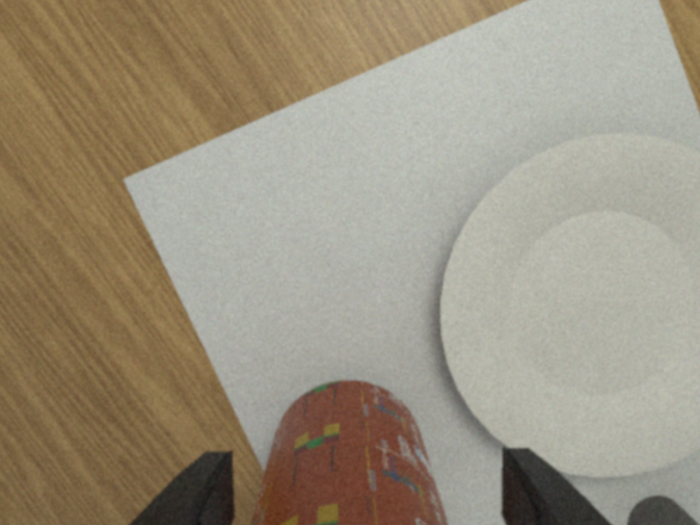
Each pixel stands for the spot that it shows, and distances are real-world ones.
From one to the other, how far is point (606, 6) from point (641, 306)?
0.129 meters

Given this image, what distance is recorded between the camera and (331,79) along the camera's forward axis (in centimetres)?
25.7

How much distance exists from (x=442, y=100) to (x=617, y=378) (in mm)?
144

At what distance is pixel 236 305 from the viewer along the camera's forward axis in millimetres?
267

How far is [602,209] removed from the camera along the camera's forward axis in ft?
0.847

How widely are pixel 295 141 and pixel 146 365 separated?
118 mm

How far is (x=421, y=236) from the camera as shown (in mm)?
263

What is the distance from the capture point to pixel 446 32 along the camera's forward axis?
0.254 meters

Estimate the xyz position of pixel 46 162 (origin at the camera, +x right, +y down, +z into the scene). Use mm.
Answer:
(-128, -42, 260)

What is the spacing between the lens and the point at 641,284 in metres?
0.263

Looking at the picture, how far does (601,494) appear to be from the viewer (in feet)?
0.920

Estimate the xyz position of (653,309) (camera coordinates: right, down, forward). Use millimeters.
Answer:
(132, 20, 265)

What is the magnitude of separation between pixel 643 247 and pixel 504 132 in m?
0.078

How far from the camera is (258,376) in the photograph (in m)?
0.271
